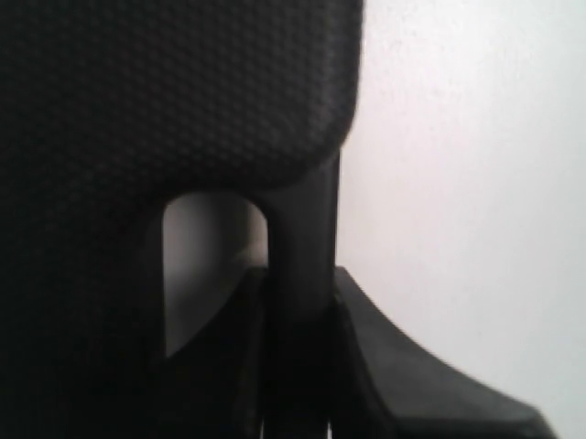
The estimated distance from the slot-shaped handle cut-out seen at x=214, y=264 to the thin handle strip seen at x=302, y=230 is 5cm.
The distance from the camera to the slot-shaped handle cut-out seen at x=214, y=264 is 13cm.
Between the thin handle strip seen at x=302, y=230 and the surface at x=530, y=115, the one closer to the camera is the thin handle strip seen at x=302, y=230.
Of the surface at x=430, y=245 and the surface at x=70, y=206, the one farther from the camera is the surface at x=430, y=245.
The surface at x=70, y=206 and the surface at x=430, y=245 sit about 11cm from each other.
